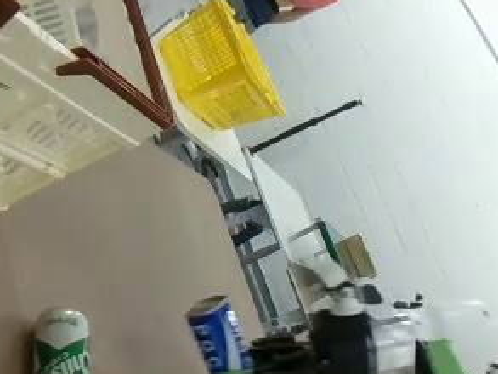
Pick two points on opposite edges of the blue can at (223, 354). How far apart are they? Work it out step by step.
Real size ~ 5.0 cm
Edge pixels: (206, 362), (247, 345)
Apparent size = sqrt((247 - 206)**2 + (362 - 345)**2) = 44 px
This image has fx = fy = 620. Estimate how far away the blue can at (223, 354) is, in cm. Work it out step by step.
Depth = focal length * real size / apparent size = 620 * 5.0 / 44 = 70.5 cm
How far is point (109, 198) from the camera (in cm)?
85.4
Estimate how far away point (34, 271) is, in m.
0.605
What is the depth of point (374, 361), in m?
0.673
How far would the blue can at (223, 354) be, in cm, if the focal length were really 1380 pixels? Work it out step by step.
Depth = focal length * real size / apparent size = 1380 * 5.0 / 44 = 156.8 cm
